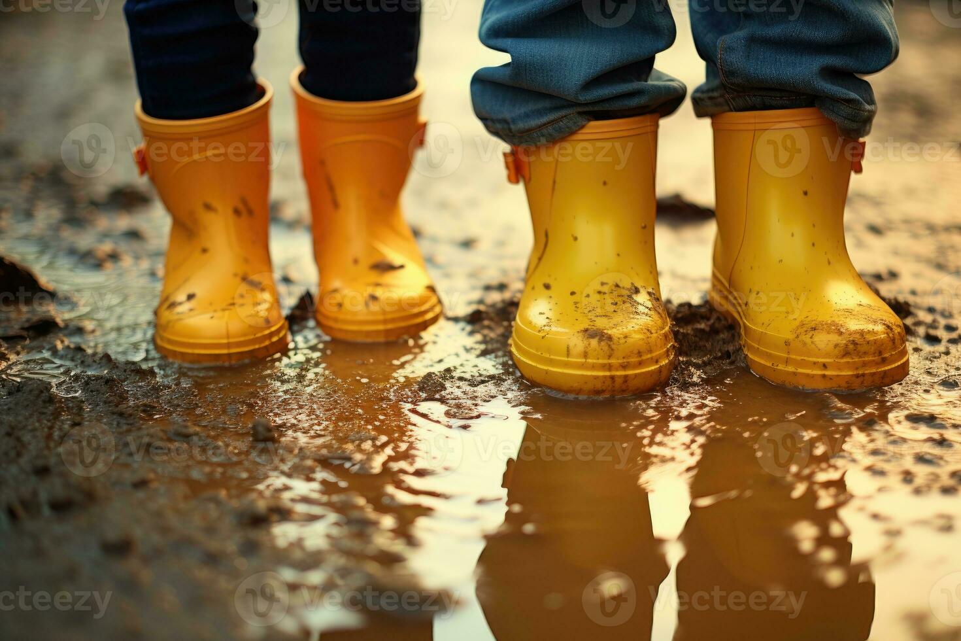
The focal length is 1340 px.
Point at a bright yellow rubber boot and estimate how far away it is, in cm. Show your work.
Position in the image: (216, 235)
Endpoints: (208, 119), (223, 362)
Size in the image = √((223 - 208)² + (362 - 119)²) = 243 px
Physical size ≈ 15.3 cm
Depth = focal length · physical size / size in the image = 1340 · 15.3 / 243 = 84.4 cm
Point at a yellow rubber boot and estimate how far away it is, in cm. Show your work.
Position in the image: (797, 256)
Endpoints: (752, 112), (837, 388)
Size in the image = √((837 - 752)² + (388 - 112)²) = 289 px
Physical size ≈ 17.2 cm
Depth = focal length · physical size / size in the image = 1340 · 17.2 / 289 = 79.8 cm
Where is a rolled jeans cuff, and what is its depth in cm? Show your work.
Position in the image: (766, 103)
Endpoints: (691, 97), (873, 118)
Size in the image = √((873 - 691)² + (118 - 97)²) = 183 px
Physical size ≈ 10.8 cm
Depth = focal length · physical size / size in the image = 1340 · 10.8 / 183 = 79.1 cm
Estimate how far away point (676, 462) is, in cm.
72.5
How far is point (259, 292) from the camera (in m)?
0.858
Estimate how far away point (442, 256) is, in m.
1.037
